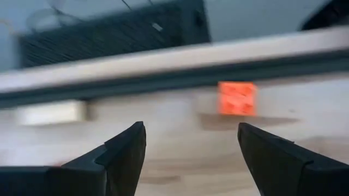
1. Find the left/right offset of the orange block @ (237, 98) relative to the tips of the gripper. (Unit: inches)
2.0 inches to the right
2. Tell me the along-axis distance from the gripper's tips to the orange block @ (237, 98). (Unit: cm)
7.2 centimeters
